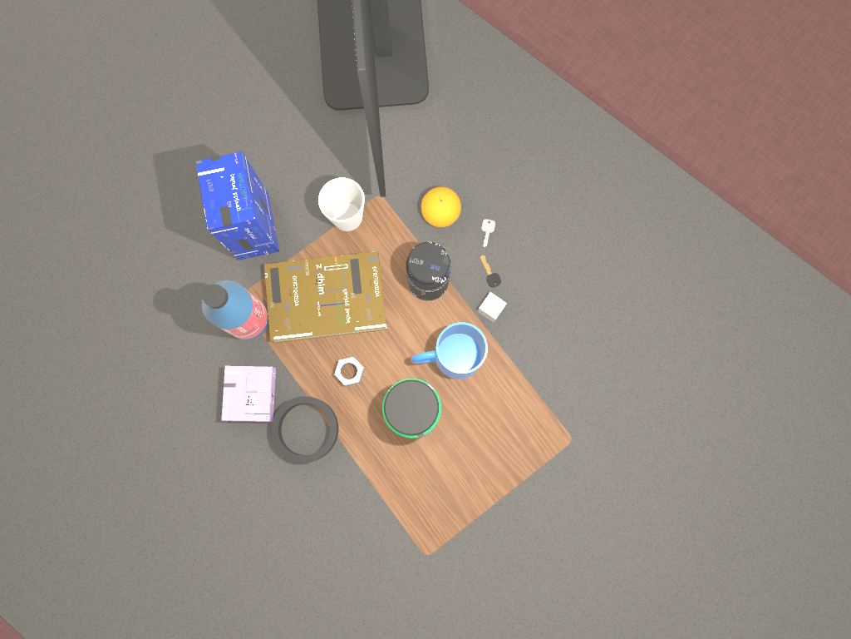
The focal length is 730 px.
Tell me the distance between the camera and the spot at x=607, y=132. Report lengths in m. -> 1.166 meters
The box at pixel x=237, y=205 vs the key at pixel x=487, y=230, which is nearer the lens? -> the box
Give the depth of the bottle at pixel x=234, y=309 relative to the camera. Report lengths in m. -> 0.968 meters
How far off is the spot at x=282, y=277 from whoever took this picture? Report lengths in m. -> 1.104 meters
